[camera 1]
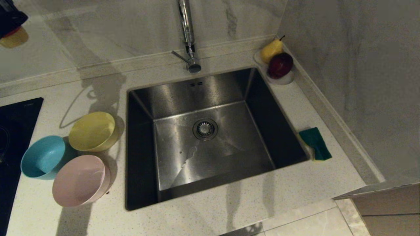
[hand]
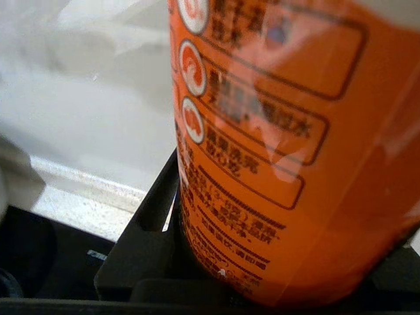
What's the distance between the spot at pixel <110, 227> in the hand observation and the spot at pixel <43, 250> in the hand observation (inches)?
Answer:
3.6 in
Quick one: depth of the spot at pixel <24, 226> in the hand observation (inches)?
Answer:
16.6 in
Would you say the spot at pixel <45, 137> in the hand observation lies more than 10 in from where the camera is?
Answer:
yep
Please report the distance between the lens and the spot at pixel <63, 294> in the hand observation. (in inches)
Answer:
14.1 in
